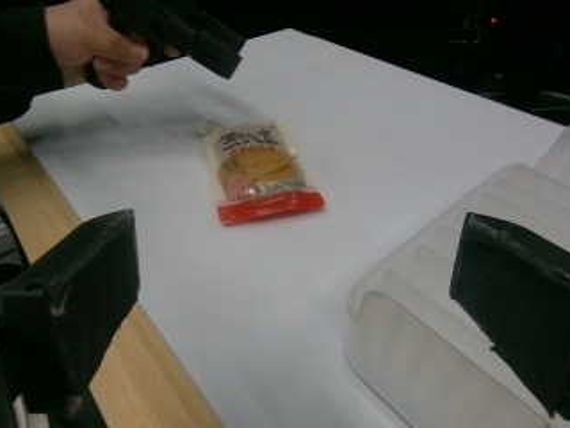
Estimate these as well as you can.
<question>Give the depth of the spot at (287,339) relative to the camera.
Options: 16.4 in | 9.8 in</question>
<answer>9.8 in</answer>
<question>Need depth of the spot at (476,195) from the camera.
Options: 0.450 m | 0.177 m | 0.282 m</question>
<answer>0.282 m</answer>
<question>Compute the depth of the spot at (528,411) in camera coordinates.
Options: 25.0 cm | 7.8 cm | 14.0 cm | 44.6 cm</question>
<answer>14.0 cm</answer>
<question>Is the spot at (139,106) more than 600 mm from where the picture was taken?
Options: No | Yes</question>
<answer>No</answer>
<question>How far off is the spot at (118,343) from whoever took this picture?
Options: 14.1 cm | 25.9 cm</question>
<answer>25.9 cm</answer>
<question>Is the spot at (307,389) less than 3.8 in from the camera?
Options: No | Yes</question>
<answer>No</answer>
